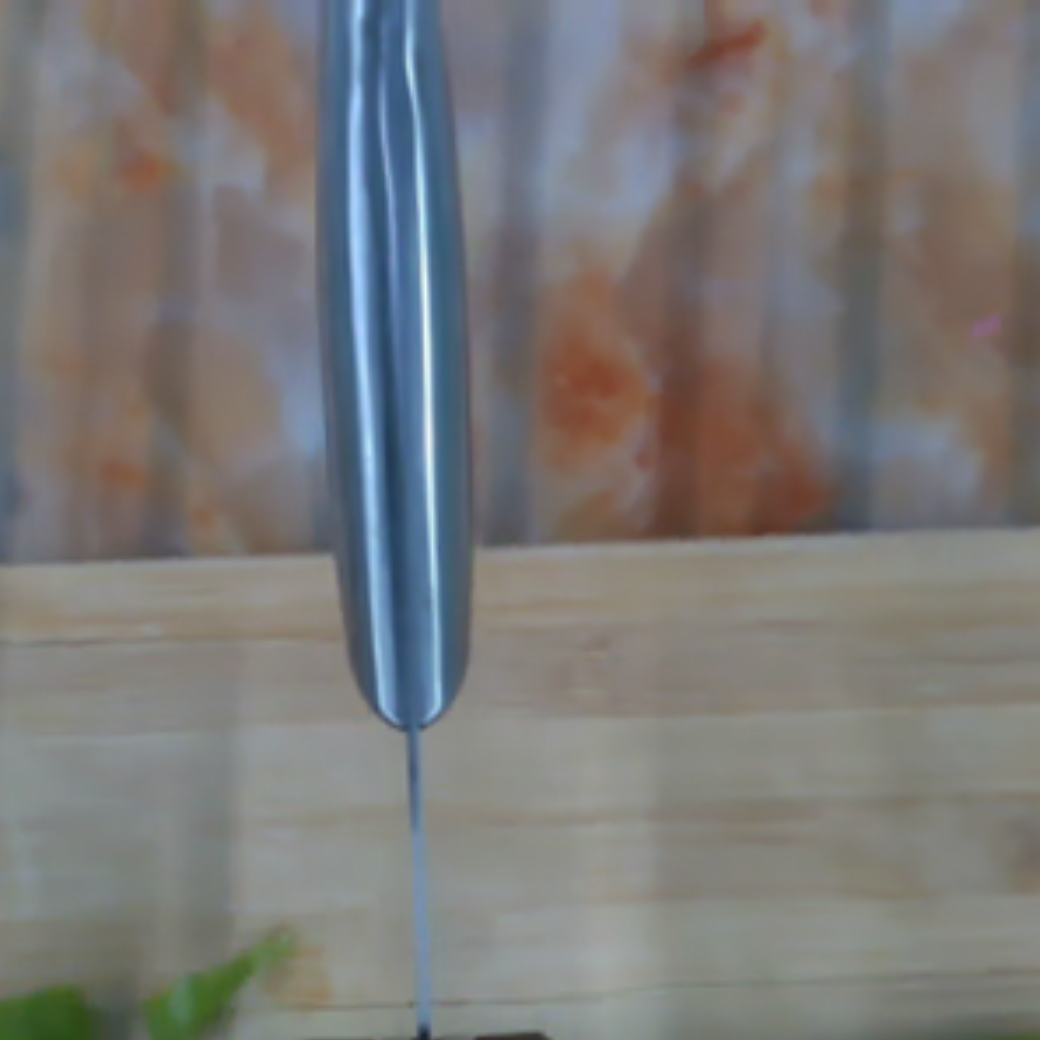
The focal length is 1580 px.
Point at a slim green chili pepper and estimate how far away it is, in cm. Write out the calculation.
Location: (190, 1010)
Endpoints: (149, 1035), (291, 946)
Apparent size = sqrt((291 - 149)^2 + (1035 - 946)^2) = 168 px
Real size ≈ 3.5 cm
Depth = focal length * real size / apparent size = 1580 * 3.5 / 168 = 32.9 cm
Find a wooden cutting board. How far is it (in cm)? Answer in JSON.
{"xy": [891, 789], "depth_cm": 34.3}
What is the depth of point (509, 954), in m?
0.34
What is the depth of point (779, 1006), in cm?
34.0
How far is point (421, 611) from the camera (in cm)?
16.9
